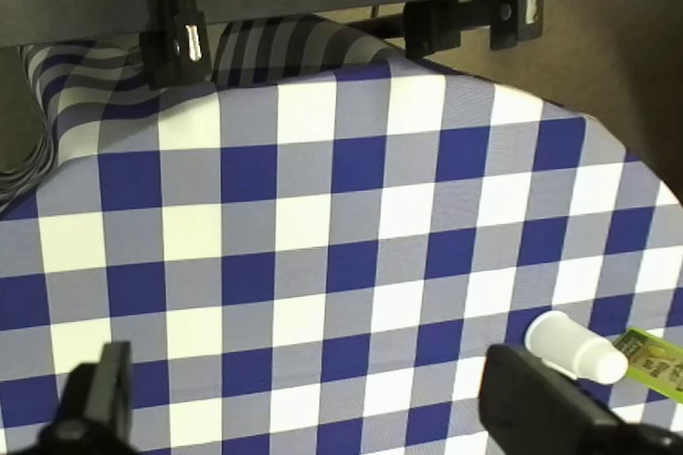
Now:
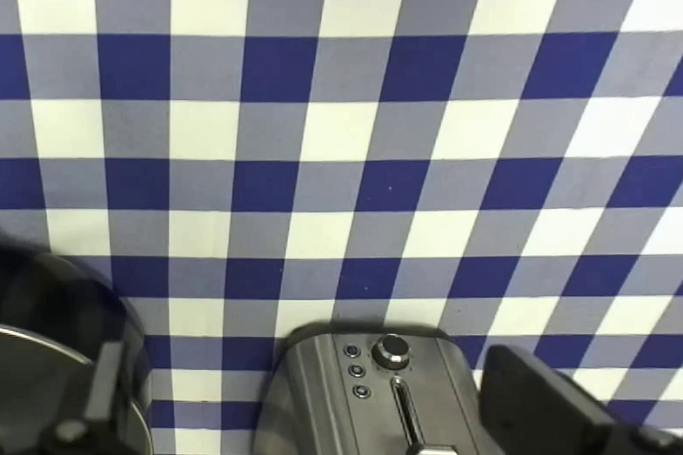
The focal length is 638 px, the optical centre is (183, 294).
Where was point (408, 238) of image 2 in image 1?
out of view
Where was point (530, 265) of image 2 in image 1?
out of view
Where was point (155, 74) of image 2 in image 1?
out of view
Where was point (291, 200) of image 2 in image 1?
out of view
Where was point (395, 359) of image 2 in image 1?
out of view
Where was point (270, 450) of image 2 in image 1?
out of view
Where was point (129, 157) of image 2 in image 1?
out of view
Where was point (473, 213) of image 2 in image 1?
out of view
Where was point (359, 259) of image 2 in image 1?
out of view
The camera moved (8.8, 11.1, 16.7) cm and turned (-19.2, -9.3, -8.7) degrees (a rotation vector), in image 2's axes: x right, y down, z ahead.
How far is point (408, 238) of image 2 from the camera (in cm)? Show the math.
Match in image 1: out of view, so can't triangulate
Depth ≈ 47.0 cm
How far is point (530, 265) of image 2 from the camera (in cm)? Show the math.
Match in image 1: out of view, so can't triangulate
Depth ≈ 48.4 cm
